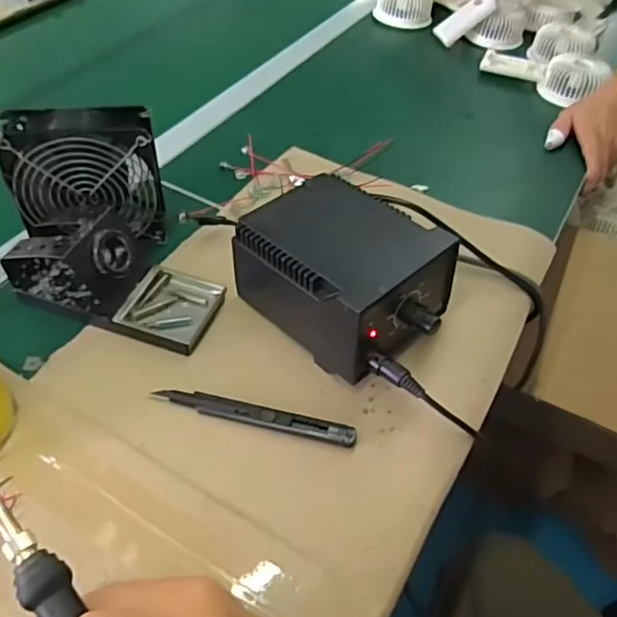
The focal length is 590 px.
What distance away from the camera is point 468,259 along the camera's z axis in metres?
0.515

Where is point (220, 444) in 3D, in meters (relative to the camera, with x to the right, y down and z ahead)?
(-0.062, 0.095, 0.414)

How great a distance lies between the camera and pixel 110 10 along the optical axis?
1.043 meters

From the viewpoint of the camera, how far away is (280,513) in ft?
1.262

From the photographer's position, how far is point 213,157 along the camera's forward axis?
65.2 centimetres

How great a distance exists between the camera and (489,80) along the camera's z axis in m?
0.823

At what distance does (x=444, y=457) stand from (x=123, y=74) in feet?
3.259

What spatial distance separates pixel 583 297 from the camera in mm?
697

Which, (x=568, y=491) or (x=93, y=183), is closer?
(x=93, y=183)

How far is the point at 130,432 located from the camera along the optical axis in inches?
16.56

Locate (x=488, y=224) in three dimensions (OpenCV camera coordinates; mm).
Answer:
(168, -78, 550)

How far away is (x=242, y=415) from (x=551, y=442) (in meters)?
0.764

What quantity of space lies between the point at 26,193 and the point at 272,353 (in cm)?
24.6

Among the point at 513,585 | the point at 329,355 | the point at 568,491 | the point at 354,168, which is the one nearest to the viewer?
the point at 329,355

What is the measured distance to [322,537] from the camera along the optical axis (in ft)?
1.239

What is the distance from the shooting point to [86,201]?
0.506 meters

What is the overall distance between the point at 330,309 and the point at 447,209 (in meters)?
0.210

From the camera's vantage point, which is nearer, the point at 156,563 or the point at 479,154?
the point at 156,563

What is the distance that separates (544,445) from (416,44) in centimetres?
68.8

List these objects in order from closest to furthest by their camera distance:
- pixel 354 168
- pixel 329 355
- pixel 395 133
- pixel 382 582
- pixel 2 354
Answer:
pixel 382 582 < pixel 329 355 < pixel 2 354 < pixel 354 168 < pixel 395 133

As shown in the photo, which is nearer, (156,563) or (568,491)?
(156,563)

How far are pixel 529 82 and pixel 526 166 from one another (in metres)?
0.199

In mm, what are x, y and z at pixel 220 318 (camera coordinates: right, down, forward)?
(-73, 8, 490)
